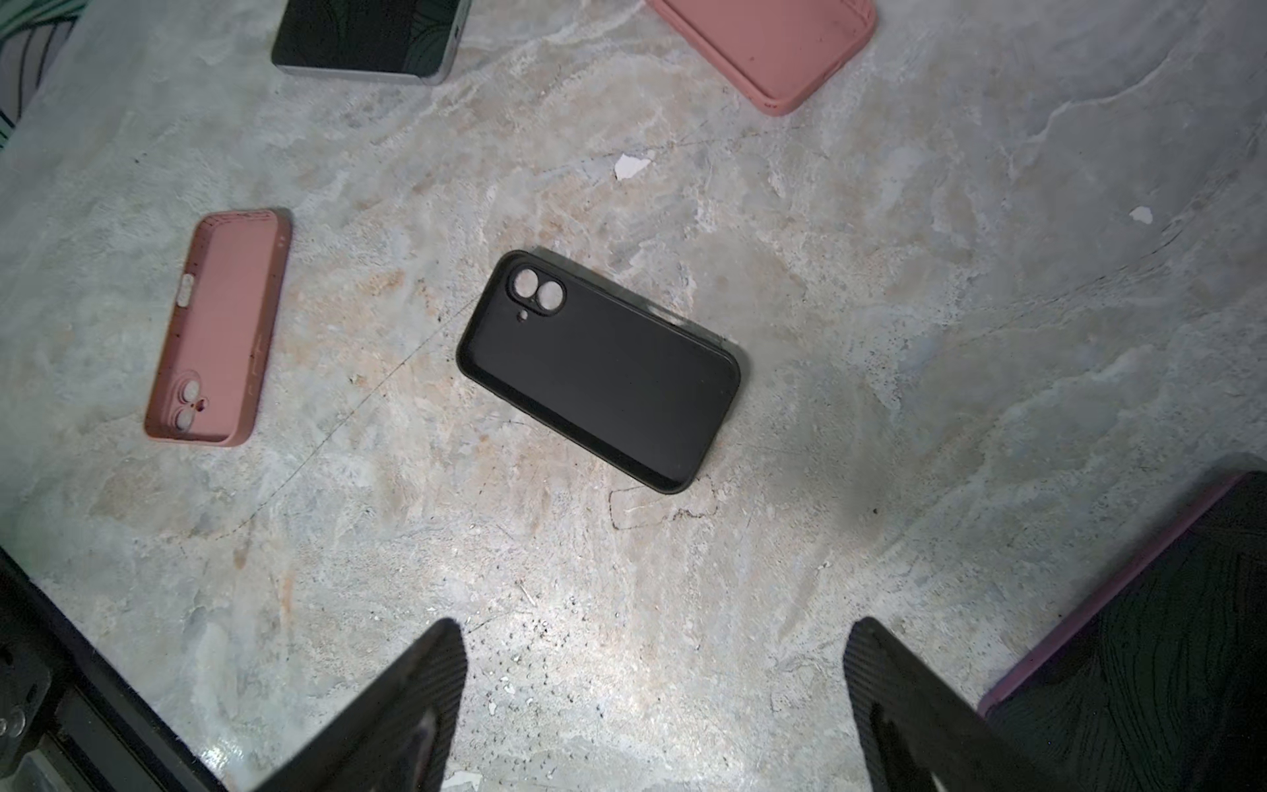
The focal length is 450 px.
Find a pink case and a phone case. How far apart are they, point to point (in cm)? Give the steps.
Pink case: at (776, 45), depth ≈ 25.1 cm
Phone case: at (631, 386), depth ≈ 23.6 cm
Difference across the image ≈ 19.7 cm
Depth difference = 25.1 − 23.6 = 1.5 cm
Straight-line distance = √(difference across the image² + depth difference²) = √(19.7² + 1.5²) = 19.8 cm
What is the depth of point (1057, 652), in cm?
17.5
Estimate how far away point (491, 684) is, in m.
0.227
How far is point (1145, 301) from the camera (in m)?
0.196
